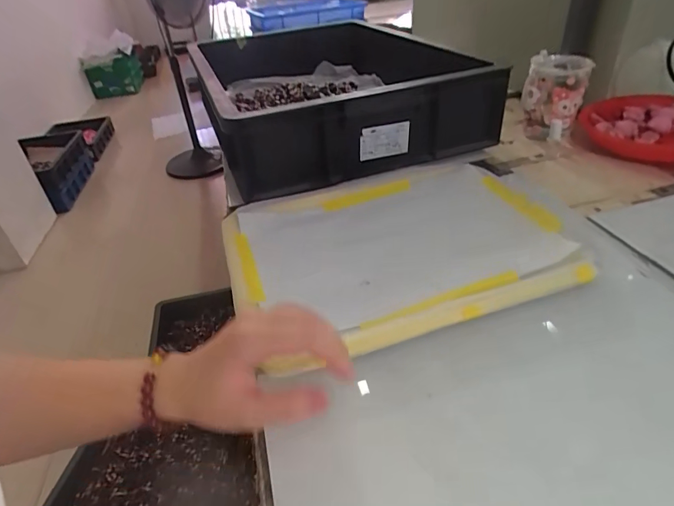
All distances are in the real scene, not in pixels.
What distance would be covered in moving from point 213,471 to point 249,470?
0.285ft

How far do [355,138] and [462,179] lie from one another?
0.149 m

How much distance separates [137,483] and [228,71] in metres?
0.989

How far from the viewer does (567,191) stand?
57.2cm

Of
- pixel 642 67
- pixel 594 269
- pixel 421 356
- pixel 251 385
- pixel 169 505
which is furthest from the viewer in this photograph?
pixel 169 505

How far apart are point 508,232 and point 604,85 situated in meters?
0.462

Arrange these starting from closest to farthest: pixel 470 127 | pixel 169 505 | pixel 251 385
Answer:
pixel 251 385
pixel 470 127
pixel 169 505

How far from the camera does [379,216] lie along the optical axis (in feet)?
1.736

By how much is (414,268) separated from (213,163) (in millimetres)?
2132

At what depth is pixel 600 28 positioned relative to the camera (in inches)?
27.47

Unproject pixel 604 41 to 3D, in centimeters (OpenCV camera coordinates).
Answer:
(42.8, -33.9, 69.6)

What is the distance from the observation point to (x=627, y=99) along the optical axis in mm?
718

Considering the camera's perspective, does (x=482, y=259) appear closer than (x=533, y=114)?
Yes

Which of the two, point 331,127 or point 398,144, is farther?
point 398,144

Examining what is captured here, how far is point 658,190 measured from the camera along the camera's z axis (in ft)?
1.817

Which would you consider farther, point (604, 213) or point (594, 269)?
point (604, 213)

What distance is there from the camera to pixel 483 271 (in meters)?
0.425

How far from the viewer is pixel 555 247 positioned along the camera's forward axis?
1.410ft

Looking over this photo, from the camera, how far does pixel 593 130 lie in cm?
68.4

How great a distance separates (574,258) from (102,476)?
1125mm

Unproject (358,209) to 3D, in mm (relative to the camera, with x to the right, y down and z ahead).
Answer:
(27, -55, 544)

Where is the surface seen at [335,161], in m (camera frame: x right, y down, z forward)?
(-0.002, -0.122, 0.574)

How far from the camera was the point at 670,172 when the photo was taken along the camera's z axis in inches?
23.07
